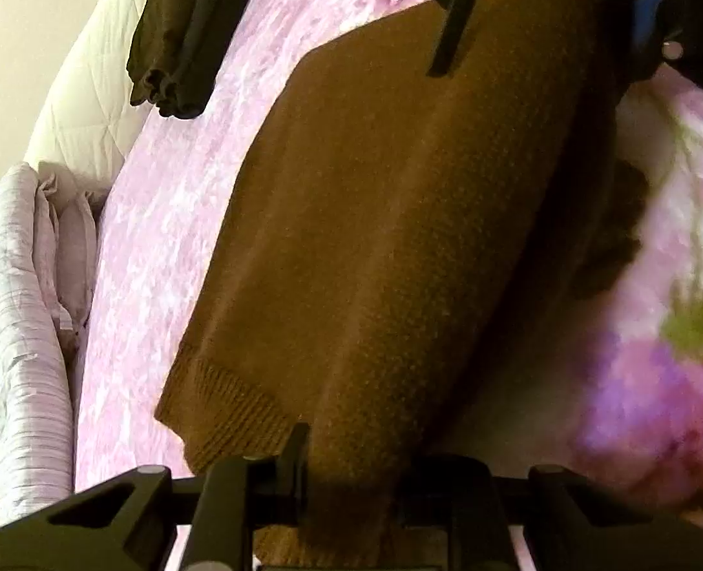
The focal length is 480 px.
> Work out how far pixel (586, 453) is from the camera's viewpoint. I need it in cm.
12.6 cm
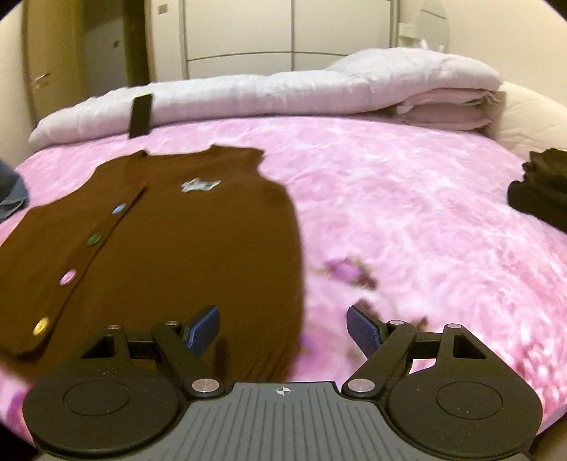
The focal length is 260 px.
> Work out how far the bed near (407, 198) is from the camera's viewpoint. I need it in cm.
35.4 cm
